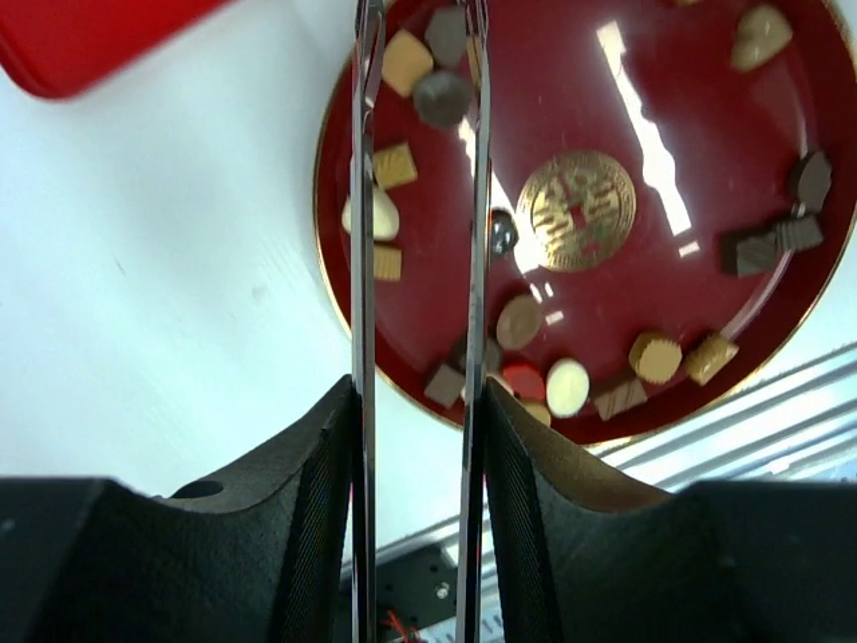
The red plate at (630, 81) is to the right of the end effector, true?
Yep
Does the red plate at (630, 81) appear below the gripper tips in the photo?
Nope
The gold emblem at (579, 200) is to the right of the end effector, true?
Yep
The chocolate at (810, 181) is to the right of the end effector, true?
Yep
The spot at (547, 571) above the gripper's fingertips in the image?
Nope
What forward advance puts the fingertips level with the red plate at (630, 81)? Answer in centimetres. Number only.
20.1
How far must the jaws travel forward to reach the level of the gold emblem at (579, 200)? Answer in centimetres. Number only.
17.0
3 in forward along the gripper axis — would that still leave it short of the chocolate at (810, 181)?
Yep
